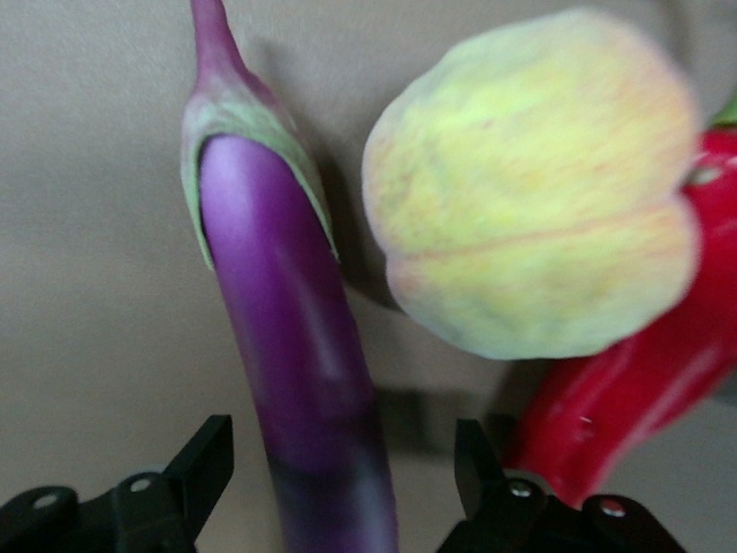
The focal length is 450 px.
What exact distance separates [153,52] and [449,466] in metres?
0.17

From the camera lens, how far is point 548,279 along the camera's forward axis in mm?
82

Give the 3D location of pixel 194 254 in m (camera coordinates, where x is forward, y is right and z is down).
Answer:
(0.149, -0.060, -0.009)

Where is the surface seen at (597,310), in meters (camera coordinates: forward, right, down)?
(0.084, 0.043, 0.006)

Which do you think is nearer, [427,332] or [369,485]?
[369,485]

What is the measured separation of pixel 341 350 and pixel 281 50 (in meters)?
0.09

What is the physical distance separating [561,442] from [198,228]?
12.1cm

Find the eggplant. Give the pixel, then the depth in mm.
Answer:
[294,347], 114 mm

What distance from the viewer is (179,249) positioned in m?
0.15

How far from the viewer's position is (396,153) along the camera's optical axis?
0.09 meters

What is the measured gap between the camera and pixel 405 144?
8.6 cm

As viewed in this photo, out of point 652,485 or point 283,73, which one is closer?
point 283,73

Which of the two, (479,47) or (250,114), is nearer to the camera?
(479,47)

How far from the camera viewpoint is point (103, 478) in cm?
17.1

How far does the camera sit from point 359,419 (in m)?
0.12

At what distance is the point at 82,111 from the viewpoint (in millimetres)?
141

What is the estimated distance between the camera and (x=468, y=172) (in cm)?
8.0

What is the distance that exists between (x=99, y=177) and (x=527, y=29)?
135mm
